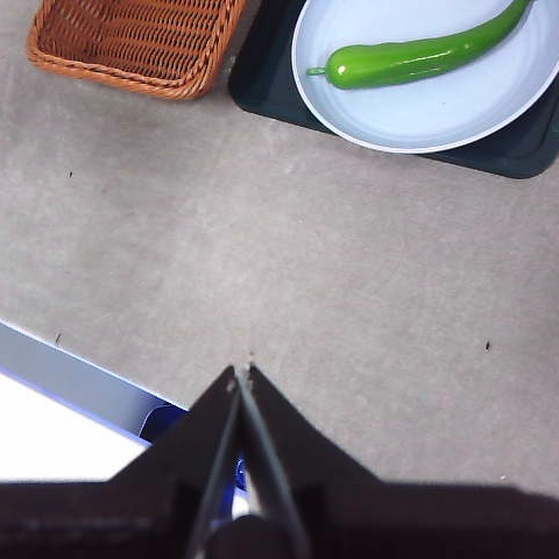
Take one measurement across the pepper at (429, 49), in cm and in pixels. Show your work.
True size: about 14.0 cm
Opposite edges: (327, 78), (513, 27)
Apparent size = sqrt((513 - 327)^2 + (78 - 27)^2) = 193 px
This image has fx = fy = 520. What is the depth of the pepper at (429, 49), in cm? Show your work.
Depth = focal length * true size / apparent size = 520 * 14.0 / 193 = 37.7 cm
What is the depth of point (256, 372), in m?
0.129
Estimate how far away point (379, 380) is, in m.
0.374
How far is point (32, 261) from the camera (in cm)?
49.6
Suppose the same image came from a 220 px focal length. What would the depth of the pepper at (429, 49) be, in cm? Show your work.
Depth = focal length * true size / apparent size = 220 * 14.0 / 193 = 16.0 cm
